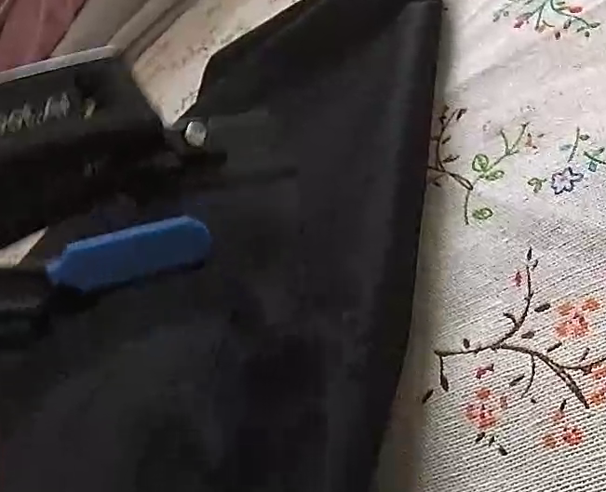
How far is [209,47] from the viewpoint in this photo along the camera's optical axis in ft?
1.645

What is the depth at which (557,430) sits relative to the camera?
0.424ft

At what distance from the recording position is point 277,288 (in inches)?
8.74

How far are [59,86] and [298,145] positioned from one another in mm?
147

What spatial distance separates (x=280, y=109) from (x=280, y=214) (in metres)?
0.071

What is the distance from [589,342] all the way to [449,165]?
86 mm

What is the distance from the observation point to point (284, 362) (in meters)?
0.190

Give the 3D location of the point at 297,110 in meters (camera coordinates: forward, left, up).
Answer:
(0.286, 0.002, 0.057)

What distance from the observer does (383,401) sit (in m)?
0.155

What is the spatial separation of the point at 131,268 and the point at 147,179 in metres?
0.051

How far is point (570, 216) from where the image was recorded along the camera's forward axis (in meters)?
0.159

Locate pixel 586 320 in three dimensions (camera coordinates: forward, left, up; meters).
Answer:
(0.139, -0.060, -0.014)

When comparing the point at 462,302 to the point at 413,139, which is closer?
the point at 462,302

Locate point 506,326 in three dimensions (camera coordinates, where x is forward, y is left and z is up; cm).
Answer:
(15.6, -4.7, -1.8)

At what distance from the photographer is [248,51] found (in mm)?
341

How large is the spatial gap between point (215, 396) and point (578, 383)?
4.45 inches

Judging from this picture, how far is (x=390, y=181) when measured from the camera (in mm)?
203

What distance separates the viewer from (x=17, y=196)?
0.436ft

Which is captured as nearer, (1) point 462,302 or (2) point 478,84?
(1) point 462,302
